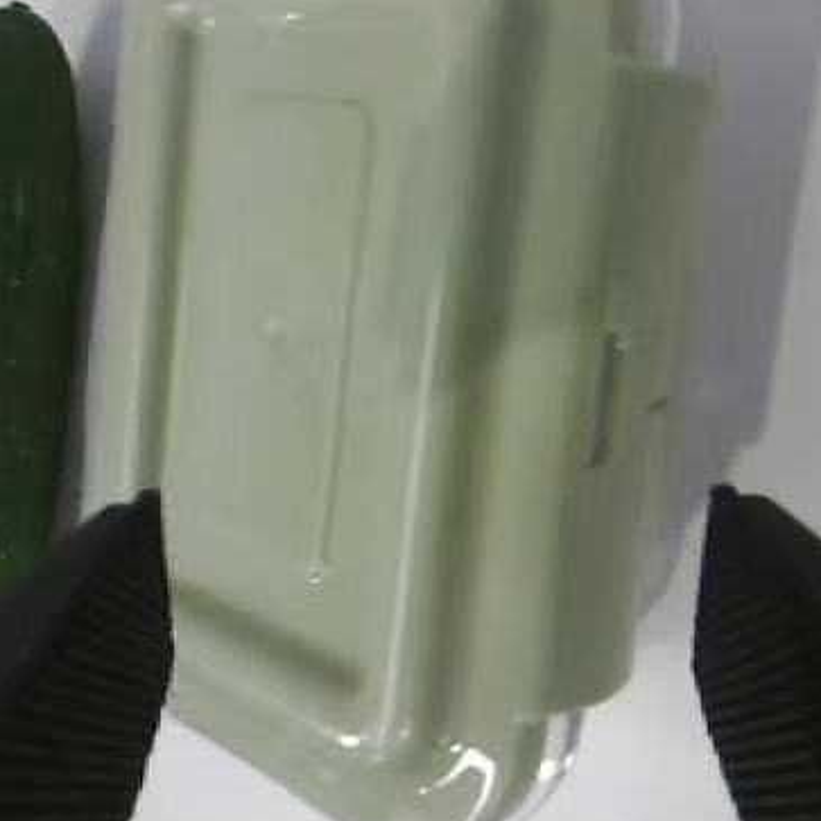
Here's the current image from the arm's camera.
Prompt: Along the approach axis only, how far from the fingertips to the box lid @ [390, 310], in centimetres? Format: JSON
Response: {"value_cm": 4.2}

